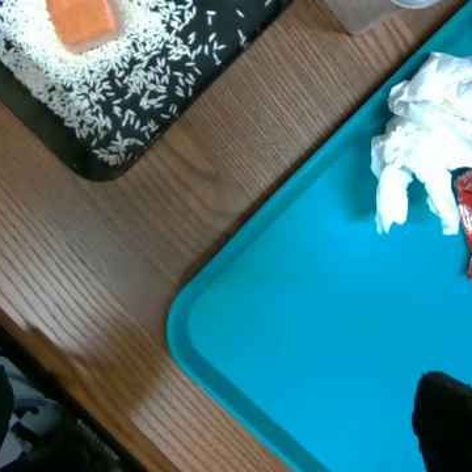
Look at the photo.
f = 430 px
Going by the photo, to move the black tray at [79, 157] to where the teal tray at [331, 308] is, would you go right or left?
right

Which vertical direction in the frame gets the black tray at [79, 157] over to the teal tray at [331, 308]?
down

